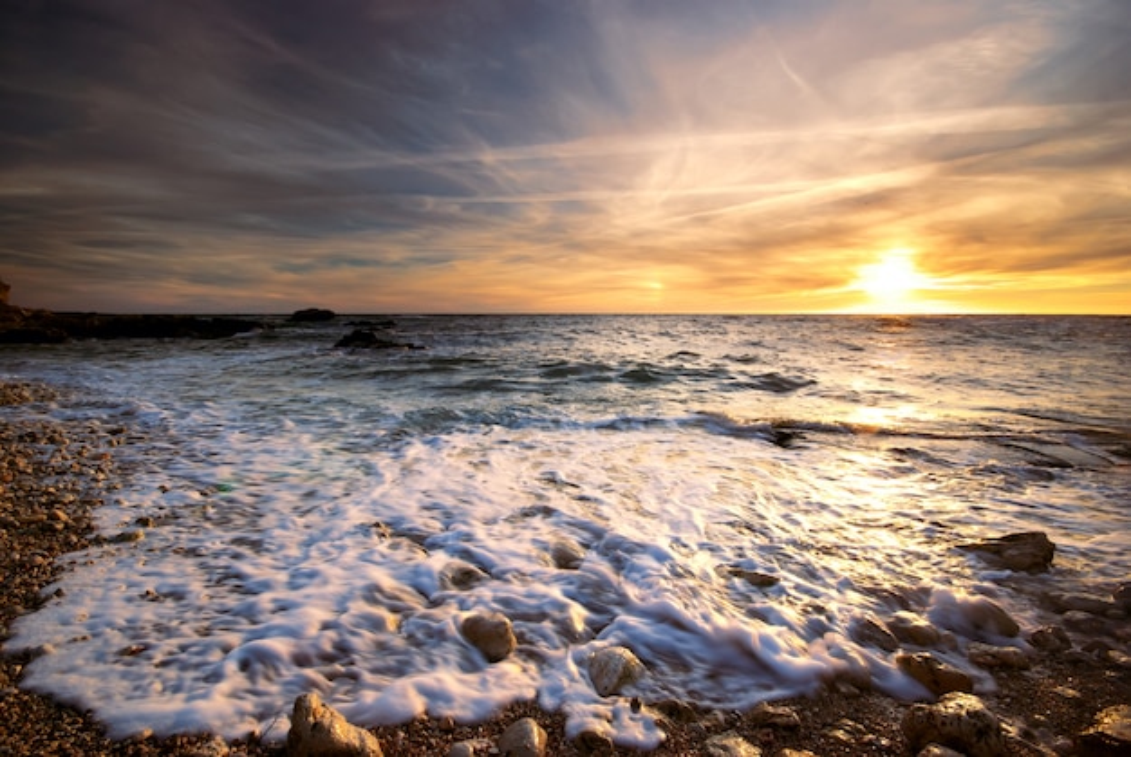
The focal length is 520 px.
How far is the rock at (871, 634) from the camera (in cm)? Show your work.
Opposite edges: (849, 625), (899, 644)
True span: about 33.3 cm
Span in the image = sqrt((899 - 849)^2 + (644 - 625)^2) = 53 px
Depth = focal length * true span / span in the image = 520 * 33.3 / 53 = 326.7 cm
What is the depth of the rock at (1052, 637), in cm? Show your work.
Opposite edges: (1028, 640), (1070, 640)
True span: about 25.7 cm
Span in the image = 1070 - 1028 = 42 px
Depth = focal length * true span / span in the image = 520 * 25.7 / 42 = 318.2 cm
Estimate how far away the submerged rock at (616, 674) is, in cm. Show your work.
Opposite edges: (587, 669), (644, 669)
True span: about 30.4 cm
Span in the image = 644 - 587 = 57 px
Depth = focal length * true span / span in the image = 520 * 30.4 / 57 = 277.3 cm
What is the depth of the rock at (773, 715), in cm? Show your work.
Opposite edges: (746, 714), (800, 720)
True span: about 26.3 cm
Span in the image = sqrt((800 - 746)^2 + (720 - 714)^2) = 54 px
Depth = focal length * true span / span in the image = 520 * 26.3 / 54 = 253.3 cm
